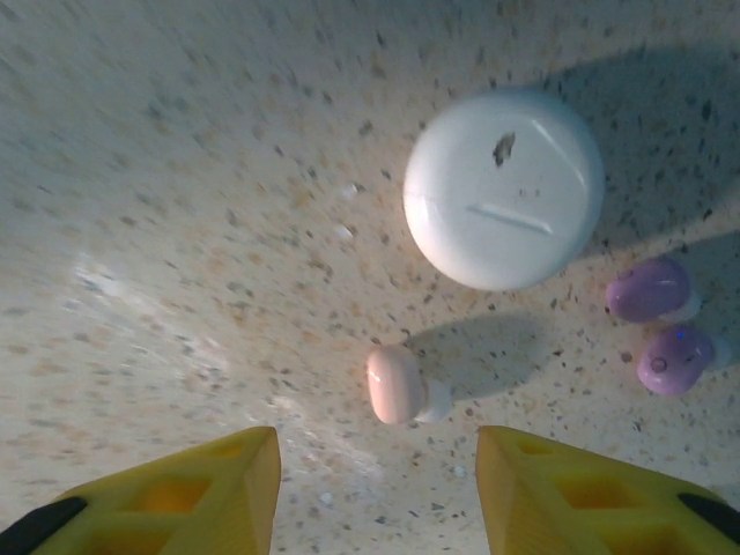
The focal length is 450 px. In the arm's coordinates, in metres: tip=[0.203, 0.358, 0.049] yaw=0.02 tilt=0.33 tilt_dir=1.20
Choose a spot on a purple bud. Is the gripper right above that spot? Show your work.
Purple bud: at (651, 289)
Where the gripper would land: (363, 395)
Offset right in the image ≈ 0.079 m
Offset up in the image ≈ 0.027 m
Image right, in the arm's axes = (cos(yaw), sin(yaw)) = (cos(0.02), sin(0.02)) = (1.000, 0.020)
Image up, in the arm's axes = (-sin(yaw), cos(yaw)) = (-0.020, 1.000)
Move = offset right * image right + offset up * image up = 0.079 * (1.000, 0.020) + 0.027 * (-0.020, 1.000) = (0.078, 0.029) m
Target = tip + move = (0.203, 0.358) + (0.078, 0.029) = (0.281, 0.387) m
Length of the move = sqrt(0.078^2 + 0.029^2) = 0.083 m
Lined up (within 0.02 m)? 0.083 >= 0.02, so no
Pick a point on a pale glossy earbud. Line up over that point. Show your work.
Pale glossy earbud: at (401, 396)
Where the gripper would land: (363, 395)
Offset right in the image ≈ 0.009 m
Offset up in the image ≈ 0.001 m
Image right, in the arm's axes = (cos(yaw), sin(yaw)) = (cos(0.02), sin(0.02)) = (1.000, 0.020)
Image up, in the arm's axes = (-sin(yaw), cos(yaw)) = (-0.020, 1.000)
Move = offset right * image right + offset up * image up = 0.009 * (1.000, 0.020) + 0.001 * (-0.020, 1.000) = (0.009, 0.001) m
Target = tip + move = (0.203, 0.358) + (0.009, 0.001) = (0.212, 0.359) m
Length of the move = sqrt(0.009^2 + 0.001^2) = 0.009 m
Lined up already (within 0.02 m)? 0.009 < 0.02, so yes
